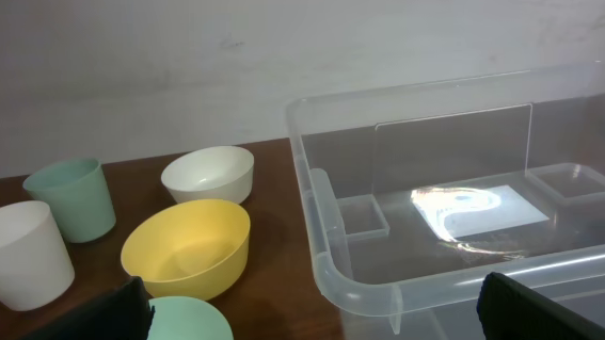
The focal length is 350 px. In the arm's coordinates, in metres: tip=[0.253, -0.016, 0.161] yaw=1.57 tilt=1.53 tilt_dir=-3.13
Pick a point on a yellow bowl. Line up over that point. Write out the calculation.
Yellow bowl: at (185, 249)
Going straight down, the gripper lands: below the image
Offset right in the image ≈ -0.159 m
Offset up in the image ≈ 0.218 m
Image right, in the arm's axes = (cos(yaw), sin(yaw)) = (cos(1.57), sin(1.57)) = (0.001, 1.000)
Image up, in the arm's axes = (-sin(yaw), cos(yaw)) = (-1.000, 0.001)
Move = offset right · image right + offset up · image up = -0.159 · (0.001, 1.000) + 0.218 · (-1.000, 0.001) = (-0.218, -0.159) m
Target = tip + move = (0.253, -0.016) + (-0.218, -0.159) = (0.035, -0.175) m
Distance to move = √((-0.218)² + (-0.159)²) = 0.270 m
Lined up already (within 0.02 m)? 0.270 ≥ 0.02, so no
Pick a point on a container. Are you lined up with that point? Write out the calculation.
Container: at (24, 266)
Going straight down, the gripper lands: below the image
Offset right in the image ≈ -0.272 m
Offset up in the image ≈ 0.156 m
Image right, in the arm's axes = (cos(yaw), sin(yaw)) = (cos(1.57), sin(1.57)) = (0.001, 1.000)
Image up, in the arm's axes = (-sin(yaw), cos(yaw)) = (-1.000, 0.001)
Move = offset right · image right + offset up · image up = -0.272 · (0.001, 1.000) + 0.156 · (-1.000, 0.001) = (-0.156, -0.272) m
Target = tip + move = (0.253, -0.016) + (-0.156, -0.272) = (0.097, -0.288) m
Distance to move = √((-0.156)² + (-0.272)²) = 0.314 m
Lined up (within 0.02 m)? 0.314 ≥ 0.02, so no
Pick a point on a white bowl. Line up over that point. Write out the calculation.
White bowl: at (208, 174)
Going straight down, the gripper lands: below the image
Offset right in the image ≈ -0.173 m
Offset up in the image ≈ 0.367 m
Image right, in the arm's axes = (cos(yaw), sin(yaw)) = (cos(1.57), sin(1.57)) = (0.001, 1.000)
Image up, in the arm's axes = (-sin(yaw), cos(yaw)) = (-1.000, 0.001)
Move = offset right · image right + offset up · image up = -0.173 · (0.001, 1.000) + 0.367 · (-1.000, 0.001) = (-0.367, -0.173) m
Target = tip + move = (0.253, -0.016) + (-0.367, -0.173) = (-0.114, -0.189) m
Distance to move = √((-0.367)² + (-0.173)²) = 0.406 m
Lined up already (within 0.02 m)? 0.406 ≥ 0.02, so no
